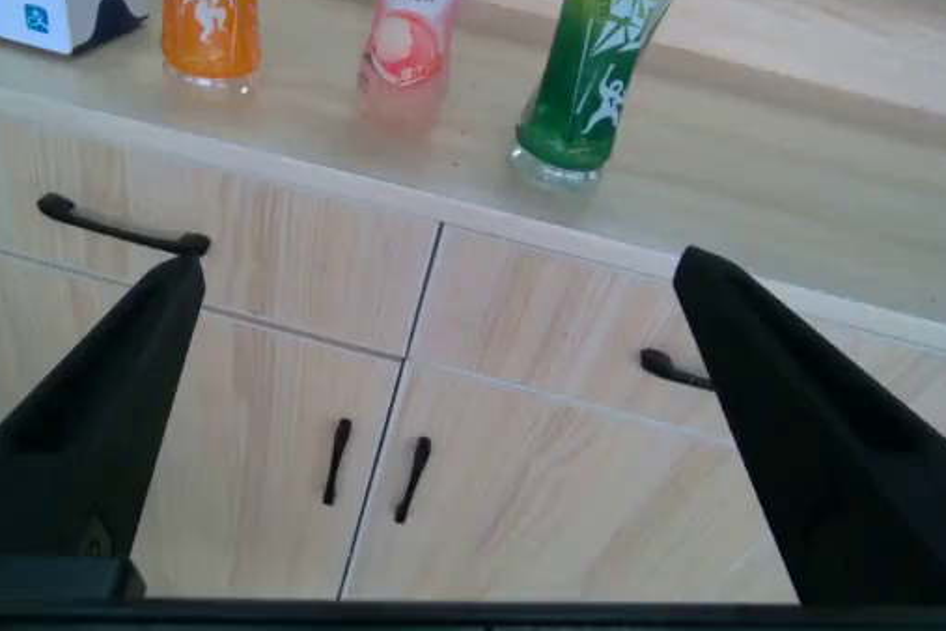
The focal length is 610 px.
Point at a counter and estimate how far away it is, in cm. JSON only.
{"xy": [849, 137], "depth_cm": 62.3}
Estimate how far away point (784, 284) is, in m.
0.397
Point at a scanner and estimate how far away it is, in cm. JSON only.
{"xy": [40, 2], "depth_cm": 42.4}
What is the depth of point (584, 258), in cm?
41.1
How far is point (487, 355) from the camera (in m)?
0.490
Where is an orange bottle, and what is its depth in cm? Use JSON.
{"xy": [209, 14], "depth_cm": 39.5}
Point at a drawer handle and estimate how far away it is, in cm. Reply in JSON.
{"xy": [124, 230], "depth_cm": 46.1}
